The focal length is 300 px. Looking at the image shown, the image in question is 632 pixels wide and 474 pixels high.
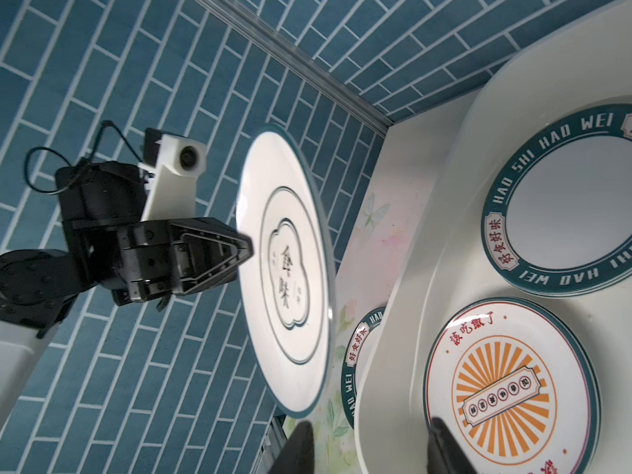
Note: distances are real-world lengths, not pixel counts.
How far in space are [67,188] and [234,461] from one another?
2.173 ft

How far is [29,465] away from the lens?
0.59 m

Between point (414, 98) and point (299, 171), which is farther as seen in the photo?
point (414, 98)

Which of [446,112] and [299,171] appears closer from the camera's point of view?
[299,171]

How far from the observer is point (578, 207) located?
261mm

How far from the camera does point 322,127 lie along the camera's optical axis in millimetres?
740

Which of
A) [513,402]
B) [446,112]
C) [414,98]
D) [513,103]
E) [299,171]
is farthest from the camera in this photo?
[414,98]

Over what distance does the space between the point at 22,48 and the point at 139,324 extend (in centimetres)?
44.2

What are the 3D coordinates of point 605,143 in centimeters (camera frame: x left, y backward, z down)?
(-27.6, -25.6, -8.5)

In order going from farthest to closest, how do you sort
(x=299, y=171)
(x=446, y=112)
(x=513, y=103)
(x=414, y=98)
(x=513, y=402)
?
(x=414, y=98) > (x=446, y=112) > (x=513, y=103) > (x=513, y=402) > (x=299, y=171)

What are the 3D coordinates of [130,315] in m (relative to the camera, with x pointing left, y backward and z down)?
(0.342, -0.630, 0.141)

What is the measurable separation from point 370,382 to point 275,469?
0.30 metres

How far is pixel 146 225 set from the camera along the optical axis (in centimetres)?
27.3

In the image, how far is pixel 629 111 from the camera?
0.785ft

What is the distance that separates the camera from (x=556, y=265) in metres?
0.26

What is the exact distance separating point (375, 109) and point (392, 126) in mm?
66

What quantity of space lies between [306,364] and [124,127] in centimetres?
59.5

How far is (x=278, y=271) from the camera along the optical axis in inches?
8.91

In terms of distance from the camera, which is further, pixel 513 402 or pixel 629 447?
pixel 513 402

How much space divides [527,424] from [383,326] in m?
0.17

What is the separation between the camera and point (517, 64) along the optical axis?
0.31m

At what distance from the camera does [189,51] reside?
638 millimetres

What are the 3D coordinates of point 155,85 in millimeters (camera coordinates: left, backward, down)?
(280, -623, -253)
